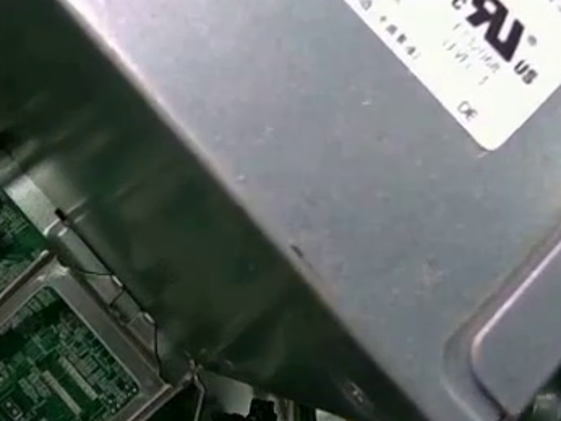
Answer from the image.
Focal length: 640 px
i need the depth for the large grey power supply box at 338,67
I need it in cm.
It's 5.5 cm away.

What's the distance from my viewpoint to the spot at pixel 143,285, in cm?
14.7 cm.

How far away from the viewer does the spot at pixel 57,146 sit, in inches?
4.2 in from the camera.

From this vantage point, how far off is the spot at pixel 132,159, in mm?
I'd say 69 mm.

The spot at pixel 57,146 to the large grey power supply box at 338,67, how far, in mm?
approx 68 mm

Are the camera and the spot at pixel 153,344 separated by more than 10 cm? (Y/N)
Y

